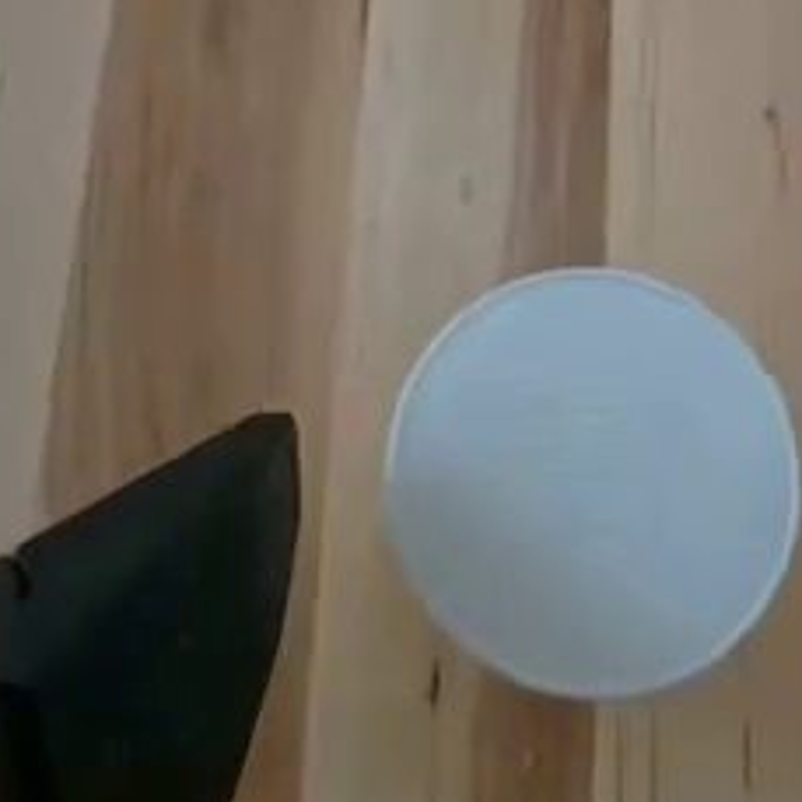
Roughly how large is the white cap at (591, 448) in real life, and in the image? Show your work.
Actual span ≈ 4.7 cm
Endpoints: (591, 271), (591, 698)
Span in the image = 698 - 271 = 427 px
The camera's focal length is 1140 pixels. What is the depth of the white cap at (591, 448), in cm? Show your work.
Depth = focal length · actual span / span in the image = 1140 · 4.7 / 427 = 12.5 cm
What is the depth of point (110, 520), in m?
0.08
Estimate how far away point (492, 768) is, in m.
0.18
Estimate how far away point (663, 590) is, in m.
0.12
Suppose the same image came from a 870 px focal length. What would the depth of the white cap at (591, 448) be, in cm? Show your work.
Depth = focal length · actual span / span in the image = 870 · 4.7 / 427 = 9.6 cm
